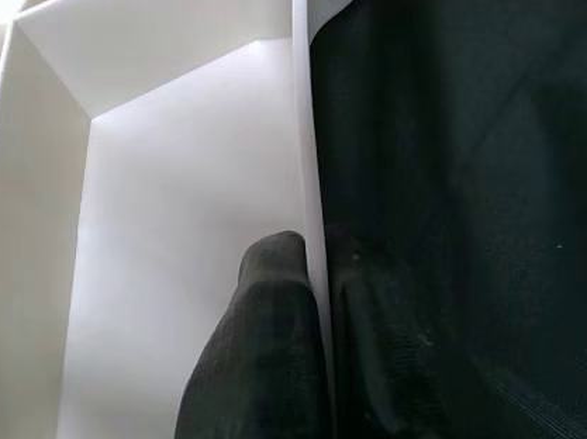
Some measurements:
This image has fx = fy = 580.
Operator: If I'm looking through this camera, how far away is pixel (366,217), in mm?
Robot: 118 mm
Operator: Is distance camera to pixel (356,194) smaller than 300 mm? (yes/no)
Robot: yes
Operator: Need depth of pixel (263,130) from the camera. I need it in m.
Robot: 0.135 m
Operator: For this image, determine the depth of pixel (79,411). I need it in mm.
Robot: 121 mm
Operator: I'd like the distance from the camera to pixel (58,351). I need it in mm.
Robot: 124 mm
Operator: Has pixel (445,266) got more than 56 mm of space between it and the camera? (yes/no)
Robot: yes
